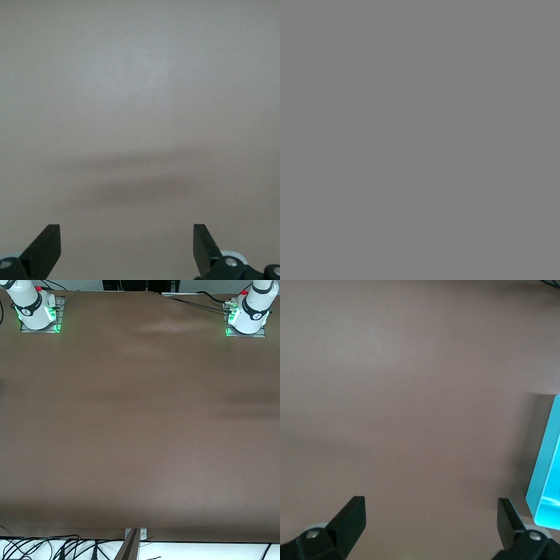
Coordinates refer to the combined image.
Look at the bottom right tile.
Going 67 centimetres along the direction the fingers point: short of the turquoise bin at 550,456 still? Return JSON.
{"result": false}
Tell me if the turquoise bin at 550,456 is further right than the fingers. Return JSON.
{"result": true}
